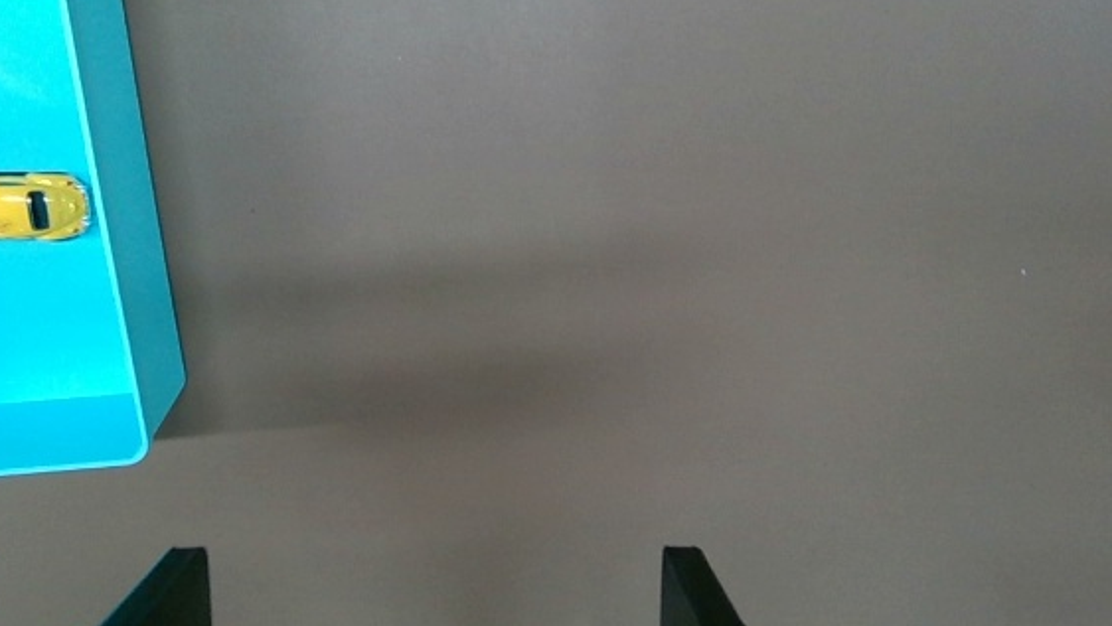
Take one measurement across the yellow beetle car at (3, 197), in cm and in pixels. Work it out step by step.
Actual size: about 4.4 cm
Edge pixels: (3, 172), (3, 237)
Apparent size = 237 - 172 = 65 px
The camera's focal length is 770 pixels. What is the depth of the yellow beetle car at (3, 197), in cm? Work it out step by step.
Depth = focal length * actual size / apparent size = 770 * 4.4 / 65 = 52.1 cm
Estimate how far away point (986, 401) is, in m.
0.598
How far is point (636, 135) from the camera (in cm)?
53.8
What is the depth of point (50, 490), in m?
0.584
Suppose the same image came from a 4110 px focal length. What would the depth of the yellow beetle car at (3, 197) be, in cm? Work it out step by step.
Depth = focal length * actual size / apparent size = 4110 * 4.4 / 65 = 278.2 cm
